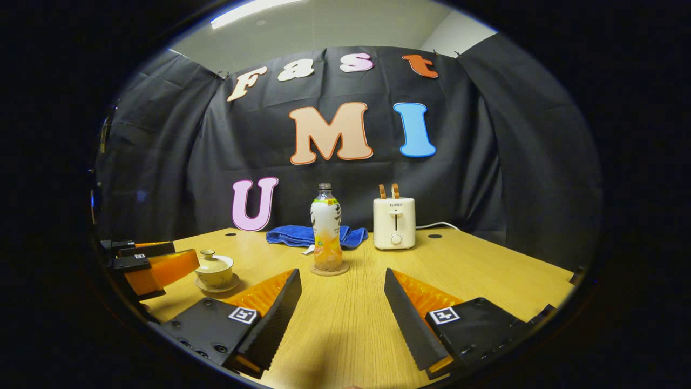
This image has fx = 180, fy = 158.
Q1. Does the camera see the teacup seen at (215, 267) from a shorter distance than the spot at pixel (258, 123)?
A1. Yep.

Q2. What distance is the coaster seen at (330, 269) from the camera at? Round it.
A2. 35 cm.

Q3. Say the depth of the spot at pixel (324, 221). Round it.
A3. 34 cm.

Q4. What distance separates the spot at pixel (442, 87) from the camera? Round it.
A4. 59 cm.

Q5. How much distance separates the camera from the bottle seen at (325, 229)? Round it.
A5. 34 cm.

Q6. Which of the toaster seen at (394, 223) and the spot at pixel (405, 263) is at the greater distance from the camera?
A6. The toaster seen at (394, 223).

